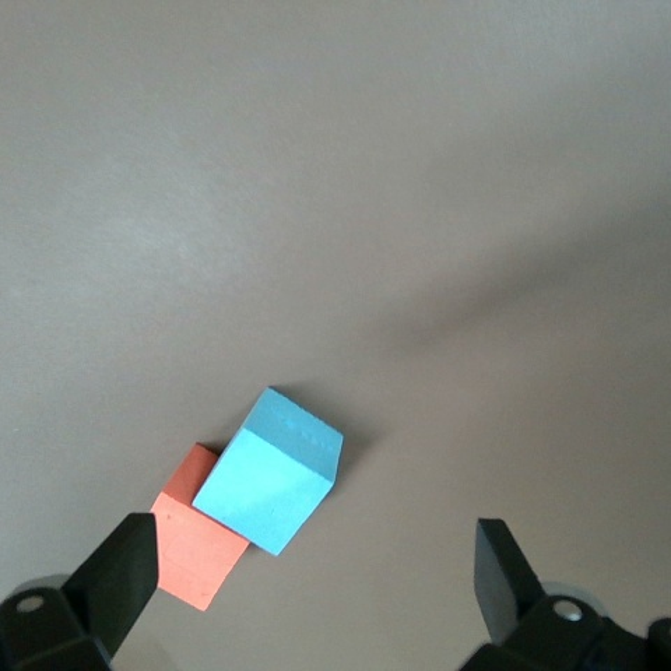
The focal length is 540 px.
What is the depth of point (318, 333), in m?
0.336
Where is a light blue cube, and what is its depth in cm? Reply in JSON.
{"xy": [270, 470], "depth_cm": 29.9}
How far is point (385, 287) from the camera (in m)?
0.325
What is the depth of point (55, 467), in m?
0.376
